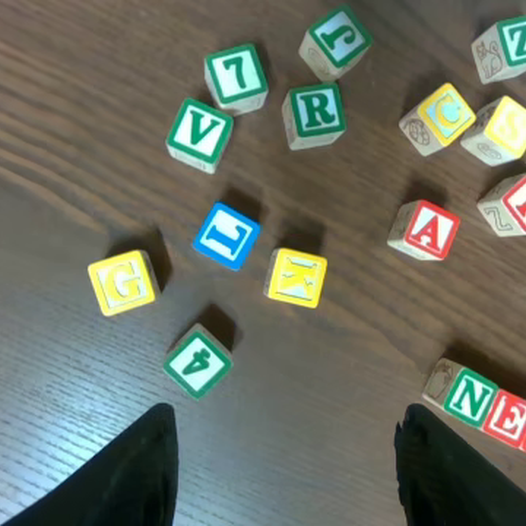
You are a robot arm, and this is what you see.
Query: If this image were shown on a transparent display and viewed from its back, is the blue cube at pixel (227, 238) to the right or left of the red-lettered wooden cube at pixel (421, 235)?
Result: right
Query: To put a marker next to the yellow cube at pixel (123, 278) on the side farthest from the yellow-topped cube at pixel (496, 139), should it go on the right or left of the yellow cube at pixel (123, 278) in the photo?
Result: left
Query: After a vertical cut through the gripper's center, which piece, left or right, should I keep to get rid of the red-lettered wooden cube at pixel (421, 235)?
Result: left
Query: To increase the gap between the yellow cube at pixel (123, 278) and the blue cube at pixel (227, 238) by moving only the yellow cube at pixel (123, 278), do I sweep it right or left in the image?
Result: left
